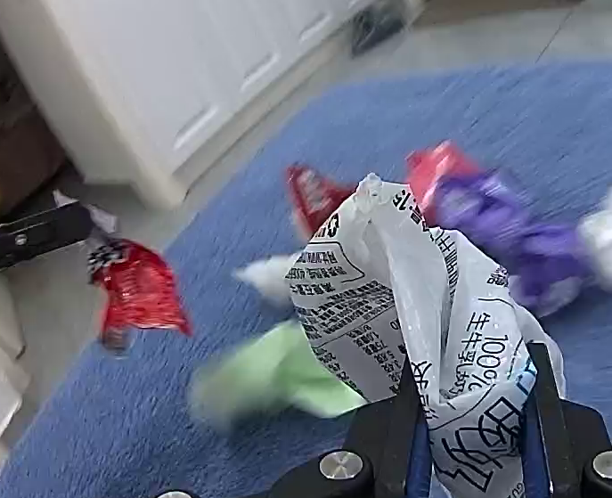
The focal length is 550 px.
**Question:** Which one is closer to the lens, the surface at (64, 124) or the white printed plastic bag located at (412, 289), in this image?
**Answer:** the white printed plastic bag located at (412, 289)

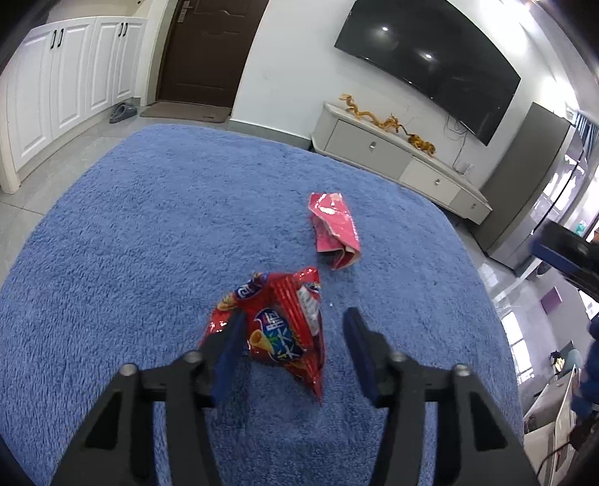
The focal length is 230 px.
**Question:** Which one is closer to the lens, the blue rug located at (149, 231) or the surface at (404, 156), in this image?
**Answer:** the blue rug located at (149, 231)

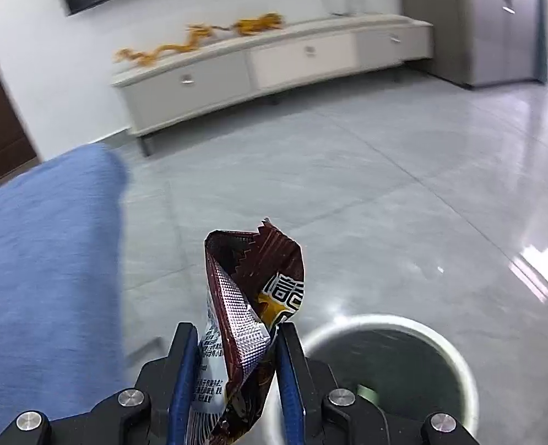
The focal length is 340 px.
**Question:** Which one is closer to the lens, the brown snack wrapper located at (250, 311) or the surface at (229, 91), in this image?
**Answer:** the brown snack wrapper located at (250, 311)

